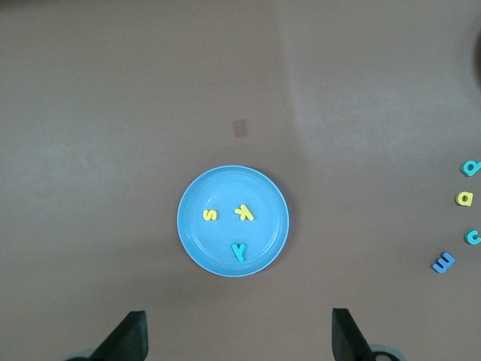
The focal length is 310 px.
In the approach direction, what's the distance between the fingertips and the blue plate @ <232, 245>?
To be level with the blue plate @ <232, 245>, the gripper must still advance 400 millimeters.
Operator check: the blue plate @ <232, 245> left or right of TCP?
To bring the tool in line with the blue plate @ <232, 245>, nudge it left.
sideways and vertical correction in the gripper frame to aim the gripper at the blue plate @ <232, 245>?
Aligning the claw with the blue plate @ <232, 245> in gripper coordinates takes 43 millimeters to the left and 61 millimeters down.
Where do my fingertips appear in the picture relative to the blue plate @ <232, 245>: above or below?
In the picture, the fingertips are below the blue plate @ <232, 245>.
